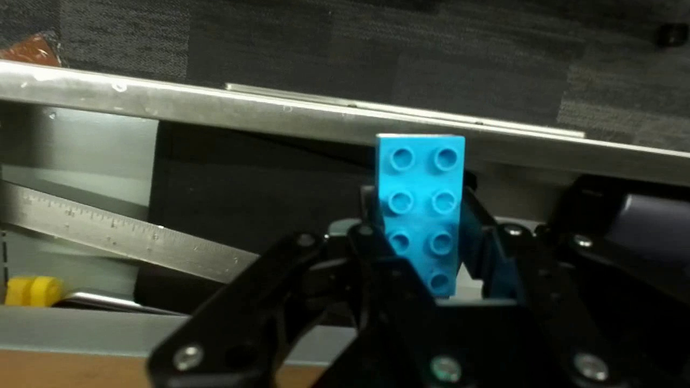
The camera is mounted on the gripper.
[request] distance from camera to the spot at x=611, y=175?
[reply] 9.4 inches.
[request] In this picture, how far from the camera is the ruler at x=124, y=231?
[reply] 10.4 inches.
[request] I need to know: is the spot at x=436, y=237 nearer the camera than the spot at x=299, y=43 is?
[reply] Yes.
